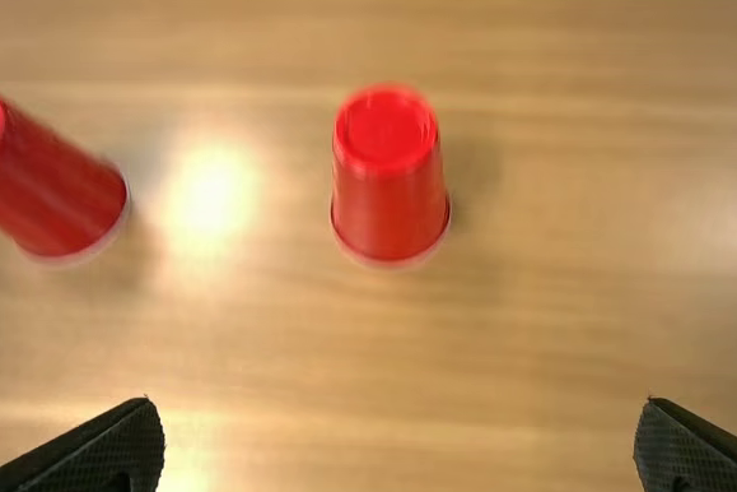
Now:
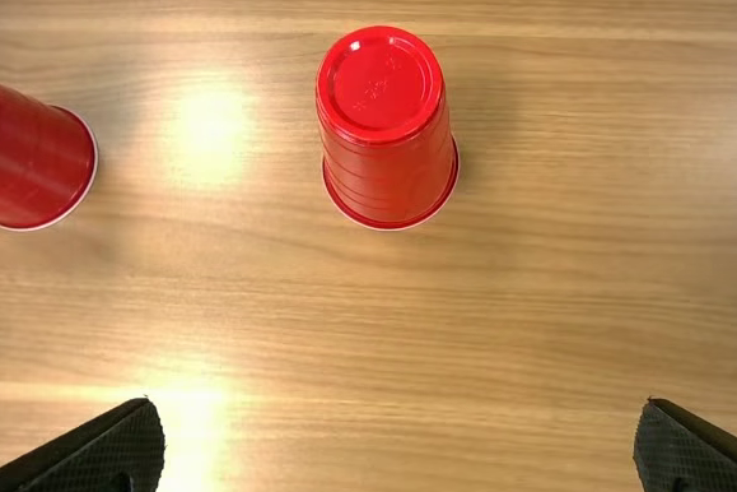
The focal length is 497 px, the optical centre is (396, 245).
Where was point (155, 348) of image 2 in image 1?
[167, 372]
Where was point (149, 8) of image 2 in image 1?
[185, 80]
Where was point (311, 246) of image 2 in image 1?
[317, 280]
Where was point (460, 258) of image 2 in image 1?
[452, 291]
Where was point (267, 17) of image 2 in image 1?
[287, 88]
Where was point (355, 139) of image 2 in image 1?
[364, 170]
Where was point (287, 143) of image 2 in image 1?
[299, 191]
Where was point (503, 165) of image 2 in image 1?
[490, 211]
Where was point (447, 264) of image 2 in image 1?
[441, 297]
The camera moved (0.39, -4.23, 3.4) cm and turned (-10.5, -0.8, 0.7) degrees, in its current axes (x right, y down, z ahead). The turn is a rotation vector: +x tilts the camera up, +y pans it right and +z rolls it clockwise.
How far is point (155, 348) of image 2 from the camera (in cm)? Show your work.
In image 1: (167, 372)
Lens distortion: small
Without the rotation = (167, 372) rotated by (10.5, 0.8, -0.7) degrees = (183, 280)
Disparity in y = 280 − 348 = -68 px
Pixels from centre = 280 − 245 = 35 px
Depth = (focal length × move down − pixels from centre × move ahead) / disparity = (497 × (-4.23) − 35 × 3.4) / (-68) = (-2102.31 − 119) / (-68) = -2221.31 / (-68) = 32.7 cm
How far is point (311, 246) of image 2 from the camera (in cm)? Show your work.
In image 1: (317, 280)
Lens distortion: small
Without the rotation = (317, 280) rotated by (10.5, 0.8, -0.7) degrees = (324, 190)
Disparity in y = 190 − 246 = -56 px
Pixels from centre = 190 − 245 = -55 px
Depth = (focal length × move down − pixels from centre × move ahead) / disparity = (497 × (-4.23) − (-55) × 3.4) / (-56) = (-2102.31 − (-187)) / (-56) = -1915.31 / (-56) = 34.2 cm
